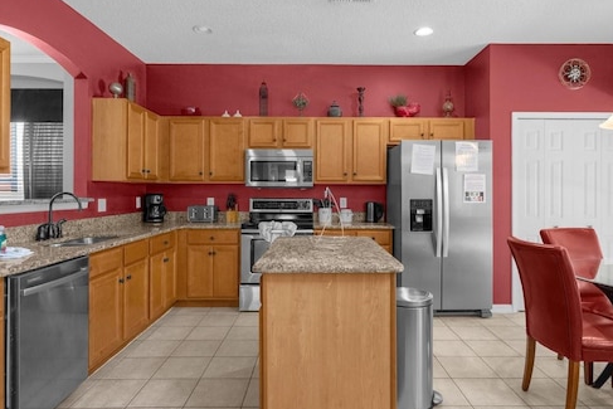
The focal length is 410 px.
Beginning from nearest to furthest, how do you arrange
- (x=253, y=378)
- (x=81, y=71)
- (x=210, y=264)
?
(x=253, y=378) < (x=81, y=71) < (x=210, y=264)

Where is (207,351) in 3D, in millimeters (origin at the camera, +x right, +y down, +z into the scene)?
(-805, 1190, 3331)

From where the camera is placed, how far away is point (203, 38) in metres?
4.16

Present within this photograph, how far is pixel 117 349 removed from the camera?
319 cm

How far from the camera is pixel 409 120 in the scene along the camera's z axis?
473 centimetres

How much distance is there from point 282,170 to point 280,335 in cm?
292

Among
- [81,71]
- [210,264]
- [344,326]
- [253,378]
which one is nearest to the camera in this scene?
[344,326]

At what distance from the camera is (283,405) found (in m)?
1.98

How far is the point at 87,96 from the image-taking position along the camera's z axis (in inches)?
147

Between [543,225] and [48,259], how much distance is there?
14.6 ft

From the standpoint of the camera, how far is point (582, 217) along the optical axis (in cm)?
426

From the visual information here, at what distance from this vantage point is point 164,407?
2500 mm

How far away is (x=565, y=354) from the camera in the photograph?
2.25 meters

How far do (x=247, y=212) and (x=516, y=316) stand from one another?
127 inches

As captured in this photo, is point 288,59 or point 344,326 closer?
point 344,326

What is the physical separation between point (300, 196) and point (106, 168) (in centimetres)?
221

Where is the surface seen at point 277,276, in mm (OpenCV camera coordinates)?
(-139, 343, 1961)

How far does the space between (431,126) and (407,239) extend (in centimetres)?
145

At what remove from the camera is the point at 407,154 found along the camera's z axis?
165 inches

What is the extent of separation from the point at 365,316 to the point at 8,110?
7.47 feet

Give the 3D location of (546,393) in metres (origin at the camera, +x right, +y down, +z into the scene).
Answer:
(1.55, 1.21, 2.63)

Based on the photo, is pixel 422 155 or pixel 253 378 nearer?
pixel 253 378
